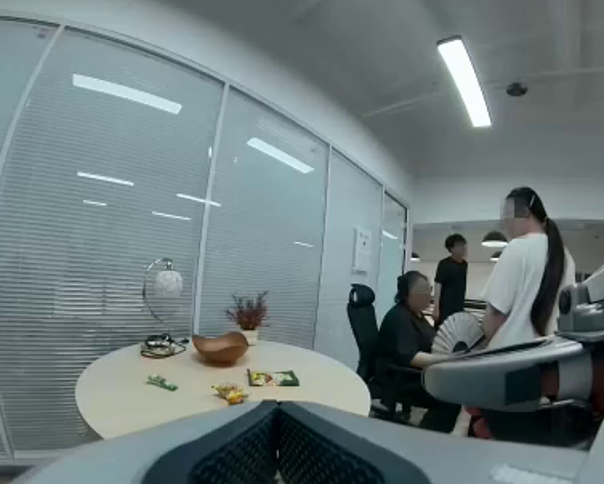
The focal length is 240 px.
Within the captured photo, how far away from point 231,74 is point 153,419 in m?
1.975

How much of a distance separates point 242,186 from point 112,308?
105.7cm

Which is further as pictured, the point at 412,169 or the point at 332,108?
the point at 412,169

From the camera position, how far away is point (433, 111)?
297.2 centimetres

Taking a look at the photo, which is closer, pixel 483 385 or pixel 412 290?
pixel 483 385

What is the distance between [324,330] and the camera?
6.821 ft

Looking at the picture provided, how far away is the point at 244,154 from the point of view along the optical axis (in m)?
1.585

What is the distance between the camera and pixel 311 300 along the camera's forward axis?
1971 mm

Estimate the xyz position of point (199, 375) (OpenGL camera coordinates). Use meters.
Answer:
(-0.337, -0.440, -0.675)

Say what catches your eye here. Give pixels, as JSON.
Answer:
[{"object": "bowl", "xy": [221, 346]}]

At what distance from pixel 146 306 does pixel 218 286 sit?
438 millimetres

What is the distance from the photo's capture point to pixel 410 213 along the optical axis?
147.67 inches

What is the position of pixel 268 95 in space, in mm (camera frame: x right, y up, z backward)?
(-234, 1146, -1781)

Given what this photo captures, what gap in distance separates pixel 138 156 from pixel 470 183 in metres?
4.002

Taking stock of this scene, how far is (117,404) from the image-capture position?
1.326 feet

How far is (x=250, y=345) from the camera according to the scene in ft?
3.638

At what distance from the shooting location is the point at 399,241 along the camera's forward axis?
11.298 ft
